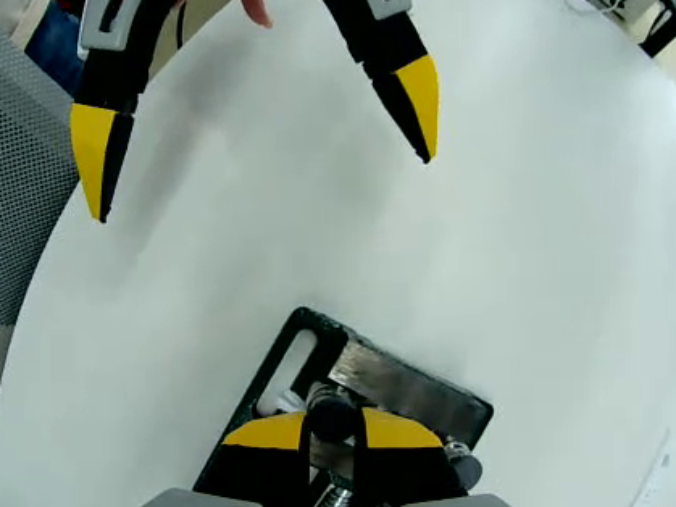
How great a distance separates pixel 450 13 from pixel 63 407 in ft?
1.455

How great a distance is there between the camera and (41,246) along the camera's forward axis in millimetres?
214

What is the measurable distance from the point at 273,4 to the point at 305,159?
15.7 centimetres

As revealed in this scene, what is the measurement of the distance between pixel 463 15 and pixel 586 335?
28.5 centimetres

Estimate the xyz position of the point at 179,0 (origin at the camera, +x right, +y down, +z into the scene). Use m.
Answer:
(-0.076, -0.124, 0.121)

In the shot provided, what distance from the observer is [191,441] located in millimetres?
170

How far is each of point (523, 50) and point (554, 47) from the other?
2.03 inches

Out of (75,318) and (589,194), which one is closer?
(75,318)

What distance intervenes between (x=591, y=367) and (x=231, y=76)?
33.8 cm

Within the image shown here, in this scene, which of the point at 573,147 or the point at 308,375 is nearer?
the point at 308,375

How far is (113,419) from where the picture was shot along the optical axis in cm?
16.8

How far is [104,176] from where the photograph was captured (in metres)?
0.112

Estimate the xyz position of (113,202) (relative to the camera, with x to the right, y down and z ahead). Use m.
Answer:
(-0.150, -0.034, 0.192)

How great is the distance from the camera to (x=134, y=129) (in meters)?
0.201

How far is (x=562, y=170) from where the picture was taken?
21.7 cm

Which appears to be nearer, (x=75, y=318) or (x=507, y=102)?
(x=75, y=318)

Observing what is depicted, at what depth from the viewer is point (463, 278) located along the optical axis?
198mm

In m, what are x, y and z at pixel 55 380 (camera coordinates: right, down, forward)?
(-0.198, 0.091, 0.168)

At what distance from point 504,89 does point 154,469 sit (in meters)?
0.371

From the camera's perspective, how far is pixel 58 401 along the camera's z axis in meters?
0.165

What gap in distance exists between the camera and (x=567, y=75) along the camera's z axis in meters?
0.238
